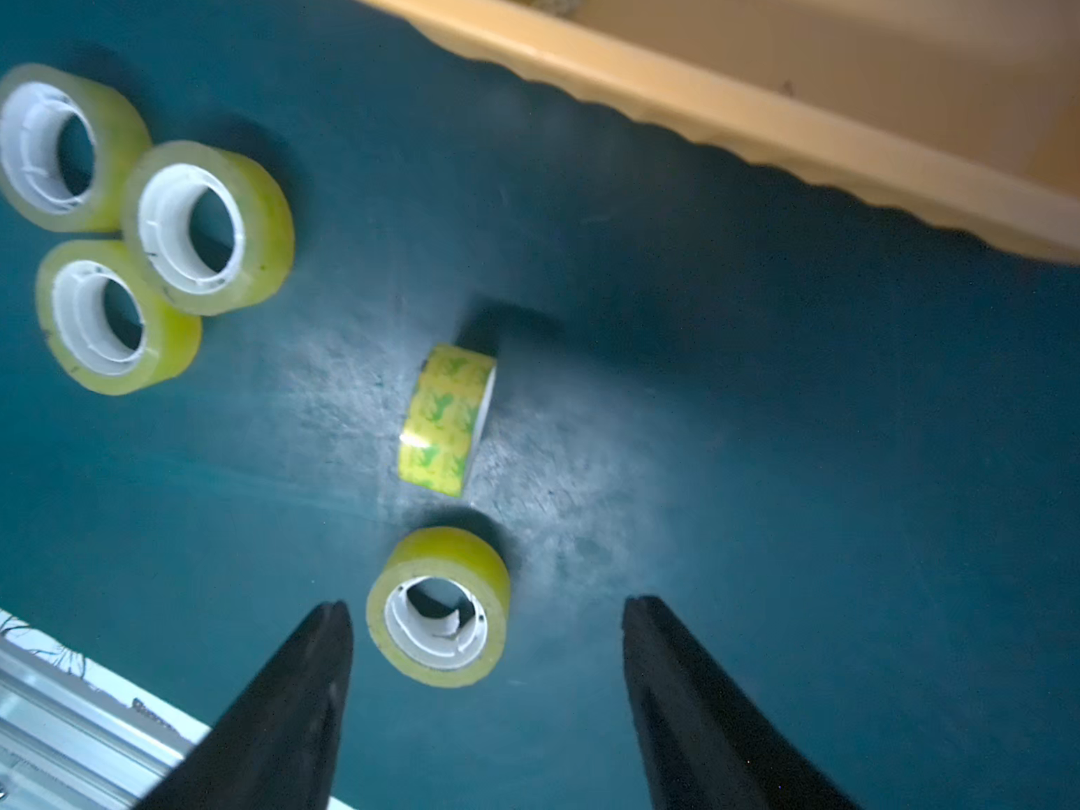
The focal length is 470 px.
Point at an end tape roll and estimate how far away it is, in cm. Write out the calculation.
Location: (446, 654)
Edges: (406, 674), (483, 541)
Apparent size = √((483 − 406)² + (674 − 541)²) = 154 px
True size ≈ 5.2 cm
Distance from the camera = focal length × true size ÷ apparent size = 470 × 5.2 ÷ 154 = 15.9 cm
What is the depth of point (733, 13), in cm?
12.3
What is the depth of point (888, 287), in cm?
13.3
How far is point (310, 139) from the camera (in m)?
0.150
